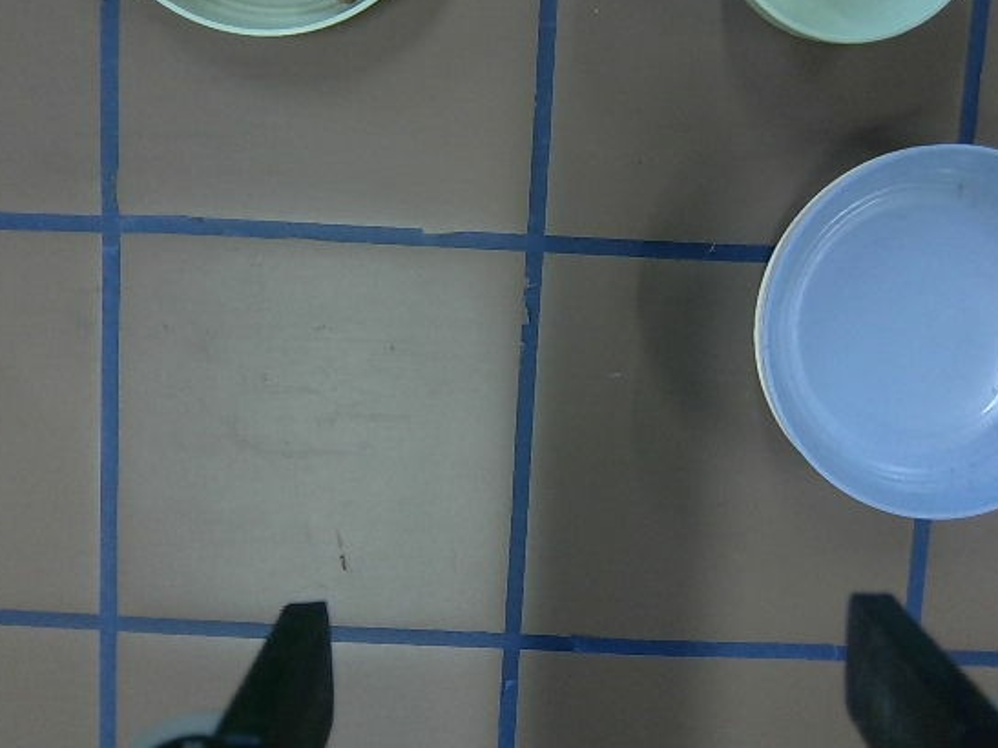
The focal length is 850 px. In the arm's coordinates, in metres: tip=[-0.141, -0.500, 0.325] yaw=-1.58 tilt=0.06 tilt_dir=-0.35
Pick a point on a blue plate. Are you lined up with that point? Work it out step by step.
Blue plate: at (927, 301)
Spot straight below the gripper: (532, 377)
Gap right in the image: about 0.228 m
Gap up in the image: about 0.040 m
Image right, in the arm's axes = (cos(yaw), sin(yaw)) = (cos(-1.58), sin(-1.58)) = (-0.009, -1.000)
Image up, in the arm's axes = (-sin(yaw), cos(yaw)) = (1.000, -0.009)
Move = gap right * image right + gap up * image up = 0.228 * (-0.009, -1.000) + 0.040 * (1.000, -0.009) = (0.038, -0.228) m
New position = tip + move = (-0.141, -0.500) + (0.038, -0.228) = (-0.103, -0.728) m
Distance to move = sqrt(0.038^2 + (-0.228)^2) = 0.231 m
Lined up (within 0.02 m)? 0.231 >= 0.02, so no
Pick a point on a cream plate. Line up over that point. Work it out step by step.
Cream plate: at (223, 0)
Spot straight below the gripper: (532, 377)
Gap right in the image: about -0.166 m
Gap up in the image: about 0.214 m
Image right, in the arm's axes = (cos(yaw), sin(yaw)) = (cos(-1.58), sin(-1.58)) = (-0.009, -1.000)
Image up, in the arm's axes = (-sin(yaw), cos(yaw)) = (1.000, -0.009)
Move = gap right * image right + gap up * image up = -0.166 * (-0.009, -1.000) + 0.214 * (1.000, -0.009) = (0.215, 0.164) m
New position = tip + move = (-0.141, -0.500) + (0.215, 0.164) = (0.074, -0.336) m
Distance to move = sqrt(0.215^2 + 0.164^2) = 0.270 m
Lined up before the move (within 0.02 m)? 0.270 >= 0.02, so no
